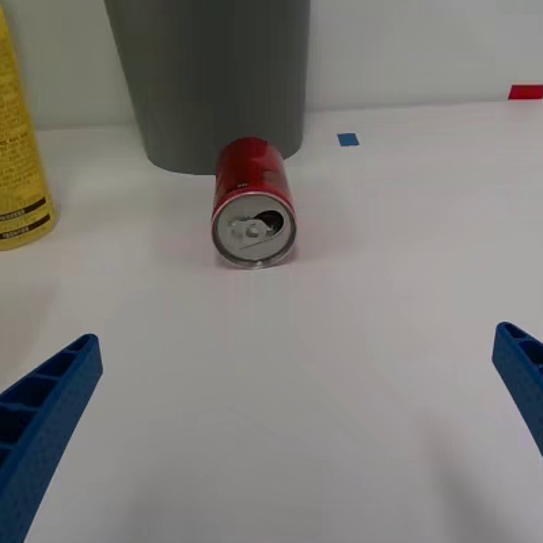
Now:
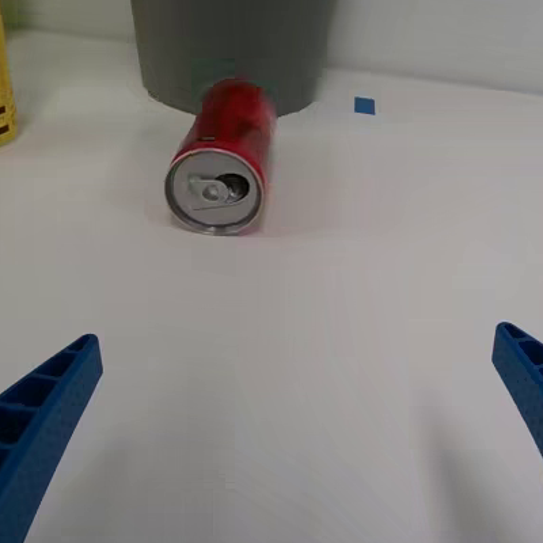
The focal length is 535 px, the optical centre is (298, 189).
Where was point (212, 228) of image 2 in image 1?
[259, 263]
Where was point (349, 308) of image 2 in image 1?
[392, 301]
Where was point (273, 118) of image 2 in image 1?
[282, 162]
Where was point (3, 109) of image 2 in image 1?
[44, 200]
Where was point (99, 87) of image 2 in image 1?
[110, 169]
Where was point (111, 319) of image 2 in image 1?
[200, 349]
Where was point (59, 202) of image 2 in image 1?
[116, 269]
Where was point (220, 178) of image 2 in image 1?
[258, 217]
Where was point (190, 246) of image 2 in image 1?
[243, 281]
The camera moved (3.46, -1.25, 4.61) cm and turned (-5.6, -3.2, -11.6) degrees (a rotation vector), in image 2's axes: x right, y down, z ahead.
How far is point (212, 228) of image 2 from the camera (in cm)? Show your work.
Match in image 1: (259, 263)
Lens distortion: small
Corrected for the turn = (259, 263) rotated by (5.6, 3.2, 11.6) degrees = (280, 204)
Parallax in x = 280 - 212 = 68 px
Pixels from centre = 280 - 298 = -18 px
Depth = (focal length * move right - pixels from centre * move ahead) / parallax = (535 * 3.46 - (-18) * 4.61) / 68 = (1851.1 - (-82.98)) / 68 = 1934.08 / 68 = 28.4 cm
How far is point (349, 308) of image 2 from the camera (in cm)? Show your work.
Match in image 1: (392, 301)
Lens distortion: small
Corrected for the turn = (392, 301) rotated by (5.6, 3.2, 11.6) degrees = (402, 268)
Parallax in x = 402 - 349 = 53 px
Pixels from centre = 402 - 298 = 104 px
Depth = (focal length * move right - pixels from centre * move ahead) / parallax = (535 * 3.46 - 104 * 4.61) / 53 = (1851.1 - 479.44) / 53 = 1371.66 / 53 = 25.9 cm
